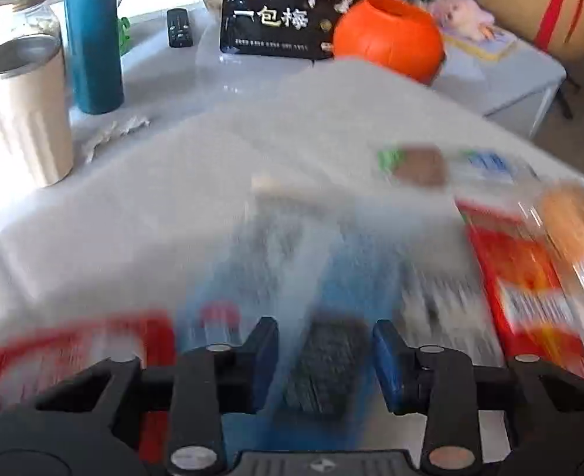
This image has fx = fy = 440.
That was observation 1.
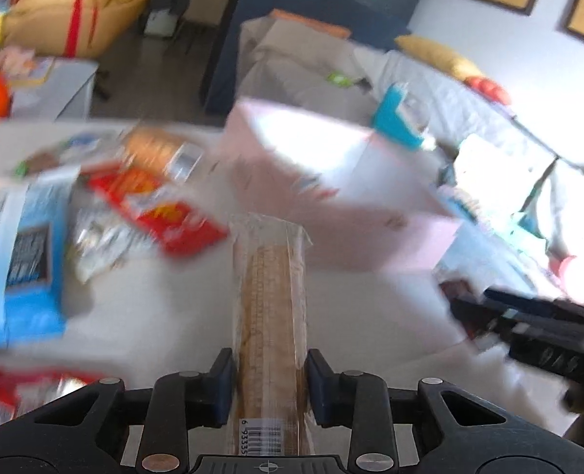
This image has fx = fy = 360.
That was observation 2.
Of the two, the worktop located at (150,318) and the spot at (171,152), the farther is the spot at (171,152).
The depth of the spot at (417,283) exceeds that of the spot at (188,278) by 106 mm.
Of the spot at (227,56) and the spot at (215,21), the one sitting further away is the spot at (215,21).
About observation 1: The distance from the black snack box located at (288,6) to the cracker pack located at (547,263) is 544 mm.
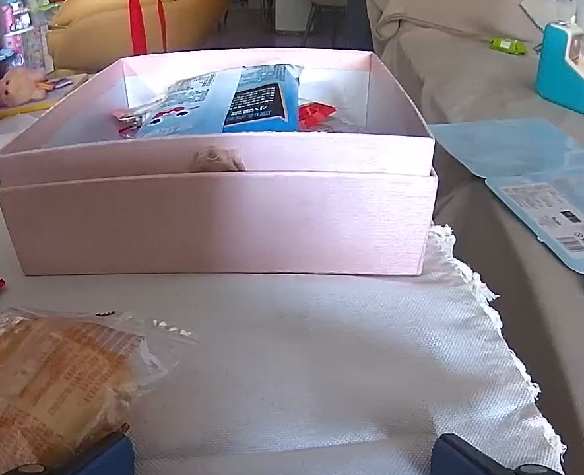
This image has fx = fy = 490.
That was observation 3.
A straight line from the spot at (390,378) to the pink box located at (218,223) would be 98 mm long.
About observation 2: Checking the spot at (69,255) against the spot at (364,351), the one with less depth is the spot at (69,255).
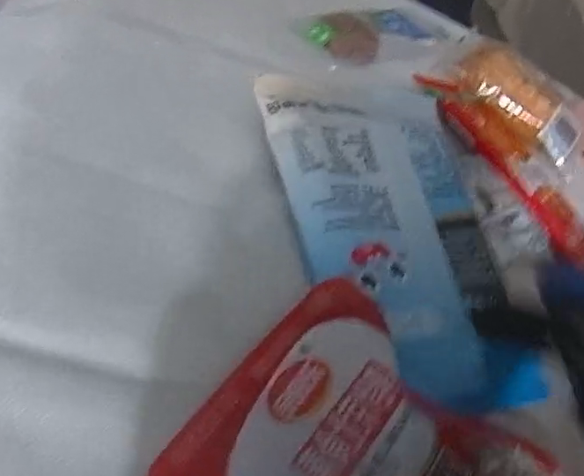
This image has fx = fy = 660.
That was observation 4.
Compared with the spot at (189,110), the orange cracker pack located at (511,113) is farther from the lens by 110 mm.
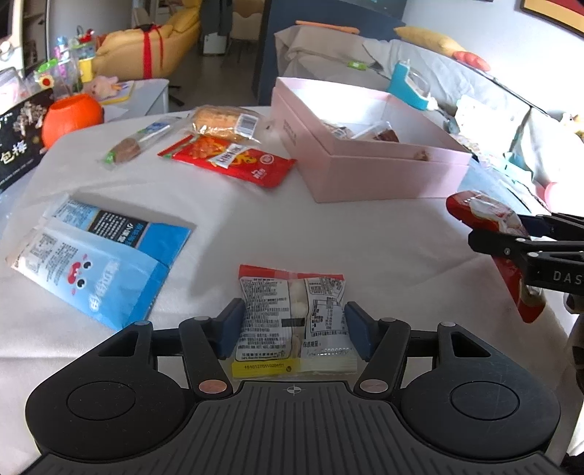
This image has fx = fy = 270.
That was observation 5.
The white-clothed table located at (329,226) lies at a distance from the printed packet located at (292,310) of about 108 mm.
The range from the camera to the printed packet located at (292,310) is 145 mm.
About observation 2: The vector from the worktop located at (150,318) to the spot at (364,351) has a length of 153 mm.
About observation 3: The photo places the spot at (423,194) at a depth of 206 mm.
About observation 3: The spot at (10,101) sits 917 mm from the camera.
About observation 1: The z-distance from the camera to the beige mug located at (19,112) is 329 mm.
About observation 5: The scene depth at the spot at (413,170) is 259 mm.
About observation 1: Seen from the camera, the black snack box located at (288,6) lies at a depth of 597 mm.
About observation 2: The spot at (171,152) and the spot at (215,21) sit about 2841 mm from each other.
